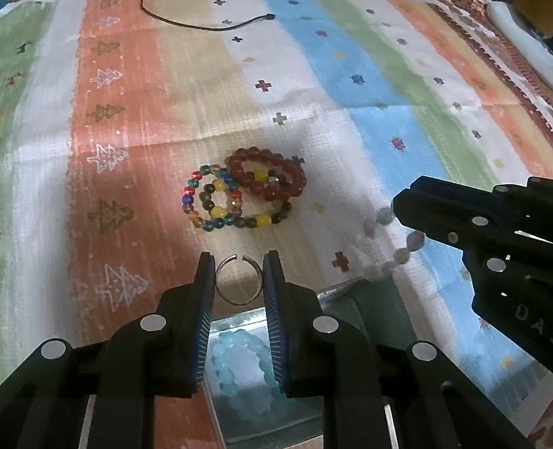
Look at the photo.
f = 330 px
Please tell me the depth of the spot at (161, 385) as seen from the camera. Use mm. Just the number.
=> 68
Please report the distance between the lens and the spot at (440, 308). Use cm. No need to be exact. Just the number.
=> 28
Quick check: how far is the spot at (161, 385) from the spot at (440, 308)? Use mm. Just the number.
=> 287
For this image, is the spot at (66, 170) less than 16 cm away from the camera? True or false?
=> false
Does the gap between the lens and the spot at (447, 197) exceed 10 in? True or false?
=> false
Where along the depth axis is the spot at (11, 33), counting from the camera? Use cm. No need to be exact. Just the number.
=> 33
